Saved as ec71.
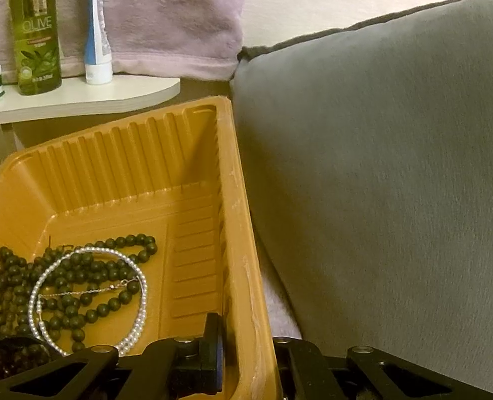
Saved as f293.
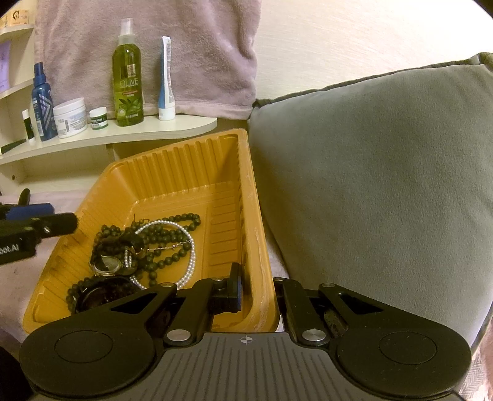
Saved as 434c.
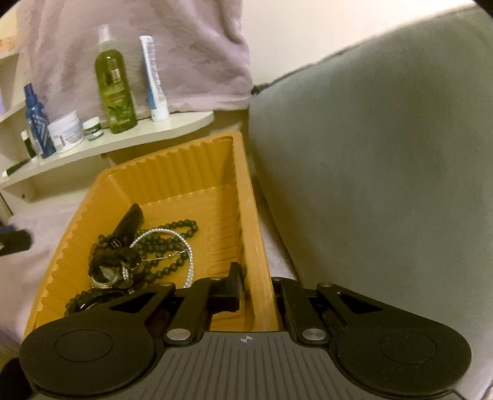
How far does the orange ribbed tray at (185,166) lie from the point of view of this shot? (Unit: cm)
27.7cm
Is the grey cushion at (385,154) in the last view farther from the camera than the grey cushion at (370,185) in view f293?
No
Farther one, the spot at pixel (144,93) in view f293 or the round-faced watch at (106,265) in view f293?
The spot at pixel (144,93) in view f293
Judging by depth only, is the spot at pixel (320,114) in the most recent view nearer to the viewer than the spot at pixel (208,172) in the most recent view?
Yes
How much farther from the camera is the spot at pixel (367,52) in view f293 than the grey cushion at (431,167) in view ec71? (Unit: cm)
16.9cm
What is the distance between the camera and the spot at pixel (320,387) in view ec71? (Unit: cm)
6.6cm
